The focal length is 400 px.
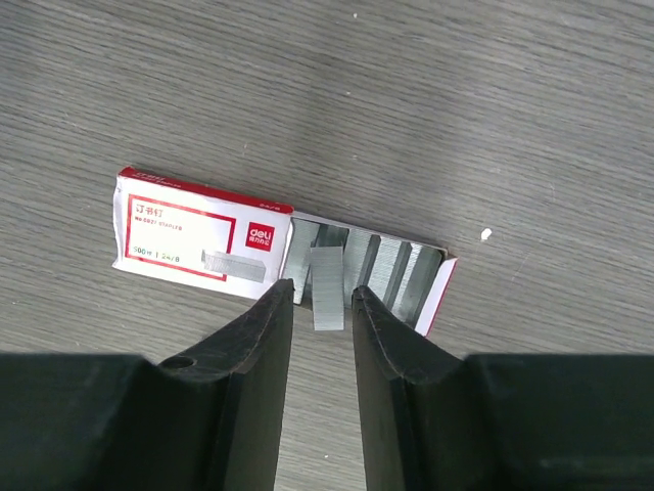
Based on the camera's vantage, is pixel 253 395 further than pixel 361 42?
No

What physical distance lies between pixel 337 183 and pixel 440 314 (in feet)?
0.238

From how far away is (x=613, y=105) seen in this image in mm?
144

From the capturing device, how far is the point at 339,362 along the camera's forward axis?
0.605 ft

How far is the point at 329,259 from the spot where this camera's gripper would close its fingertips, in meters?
0.014

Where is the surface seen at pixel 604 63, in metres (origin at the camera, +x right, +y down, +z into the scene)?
(0.098, -0.064, 0.140)

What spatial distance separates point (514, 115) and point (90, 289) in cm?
19.2

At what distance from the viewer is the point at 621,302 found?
0.167 m

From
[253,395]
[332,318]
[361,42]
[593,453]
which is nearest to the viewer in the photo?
[593,453]

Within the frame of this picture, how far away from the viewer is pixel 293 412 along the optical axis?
0.638 feet

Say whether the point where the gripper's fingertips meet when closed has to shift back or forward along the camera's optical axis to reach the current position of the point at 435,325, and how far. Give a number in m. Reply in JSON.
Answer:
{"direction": "forward", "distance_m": 0.026}

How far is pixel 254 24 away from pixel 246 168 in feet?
0.170

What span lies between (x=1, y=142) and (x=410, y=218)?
169 mm

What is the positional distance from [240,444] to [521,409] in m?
0.048

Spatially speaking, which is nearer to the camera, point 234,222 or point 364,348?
point 364,348

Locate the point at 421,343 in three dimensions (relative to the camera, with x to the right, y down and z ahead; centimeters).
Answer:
(2.1, 2.2, 9.0)

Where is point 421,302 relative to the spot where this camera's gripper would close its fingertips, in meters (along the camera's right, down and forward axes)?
(0.042, 0.006, 0.019)

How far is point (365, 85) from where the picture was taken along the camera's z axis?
14.7 centimetres

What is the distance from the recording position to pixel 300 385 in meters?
0.189

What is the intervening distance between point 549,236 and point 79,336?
214 mm

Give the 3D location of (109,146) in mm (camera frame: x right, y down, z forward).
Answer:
(-88, -39, 159)

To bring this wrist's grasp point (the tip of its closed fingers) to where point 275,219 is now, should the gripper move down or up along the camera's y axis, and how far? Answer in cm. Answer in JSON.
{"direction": "up", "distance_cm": 2.8}

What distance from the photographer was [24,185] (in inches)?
6.55

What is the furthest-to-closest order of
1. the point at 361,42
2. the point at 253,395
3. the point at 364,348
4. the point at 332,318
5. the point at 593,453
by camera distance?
the point at 332,318
the point at 361,42
the point at 364,348
the point at 253,395
the point at 593,453

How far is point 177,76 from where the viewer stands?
0.490 ft

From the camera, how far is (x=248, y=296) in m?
0.163

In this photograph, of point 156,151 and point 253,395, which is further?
point 156,151
